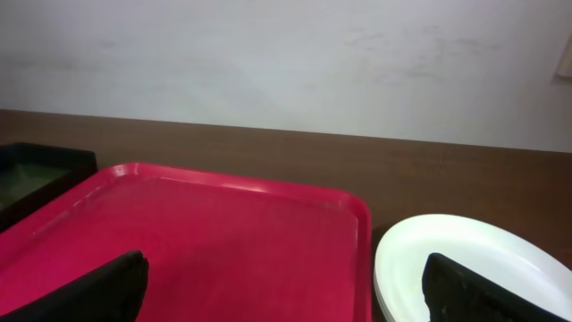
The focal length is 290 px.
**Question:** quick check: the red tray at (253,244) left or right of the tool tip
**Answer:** left

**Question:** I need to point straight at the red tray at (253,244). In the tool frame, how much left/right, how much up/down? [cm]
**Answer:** 3.6 to the left, then 15.9 down

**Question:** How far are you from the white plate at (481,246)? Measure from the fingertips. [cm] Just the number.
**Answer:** 31.4

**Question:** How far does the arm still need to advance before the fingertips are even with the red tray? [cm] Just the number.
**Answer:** 19.4

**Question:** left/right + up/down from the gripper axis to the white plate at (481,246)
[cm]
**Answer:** 21.5 to the right, then 14.5 down

